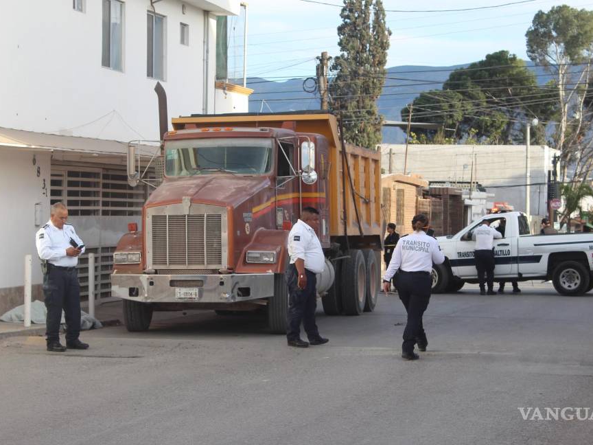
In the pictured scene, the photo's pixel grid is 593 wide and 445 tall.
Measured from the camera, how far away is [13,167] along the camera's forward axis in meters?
16.0

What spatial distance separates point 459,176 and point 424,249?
169ft

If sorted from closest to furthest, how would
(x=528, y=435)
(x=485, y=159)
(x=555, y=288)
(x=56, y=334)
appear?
(x=528, y=435) < (x=56, y=334) < (x=555, y=288) < (x=485, y=159)

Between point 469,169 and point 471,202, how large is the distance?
53.8 feet

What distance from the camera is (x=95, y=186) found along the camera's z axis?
62.0 ft

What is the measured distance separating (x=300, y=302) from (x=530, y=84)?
182 feet

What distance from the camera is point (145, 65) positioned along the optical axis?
20509 mm

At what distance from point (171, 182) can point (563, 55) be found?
55.5 metres

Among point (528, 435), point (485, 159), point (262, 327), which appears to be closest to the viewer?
point (528, 435)

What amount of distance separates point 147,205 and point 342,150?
425 centimetres

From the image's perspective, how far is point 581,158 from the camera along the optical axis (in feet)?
213

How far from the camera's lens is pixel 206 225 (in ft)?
42.6

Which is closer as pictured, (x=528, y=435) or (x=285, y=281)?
(x=528, y=435)

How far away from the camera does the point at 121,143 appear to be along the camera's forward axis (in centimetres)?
1812

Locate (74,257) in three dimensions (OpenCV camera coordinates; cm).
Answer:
(-295, 46, 1235)

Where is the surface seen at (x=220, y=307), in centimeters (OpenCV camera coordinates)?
(-110, 124, 1345)

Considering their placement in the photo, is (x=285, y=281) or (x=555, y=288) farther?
(x=555, y=288)

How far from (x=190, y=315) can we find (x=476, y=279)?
28.5 ft

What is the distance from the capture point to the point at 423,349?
11.7m

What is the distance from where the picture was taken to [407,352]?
11139mm

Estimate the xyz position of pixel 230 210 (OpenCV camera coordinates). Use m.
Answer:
(-0.91, -0.17, 12.86)

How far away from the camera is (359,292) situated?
57.8ft
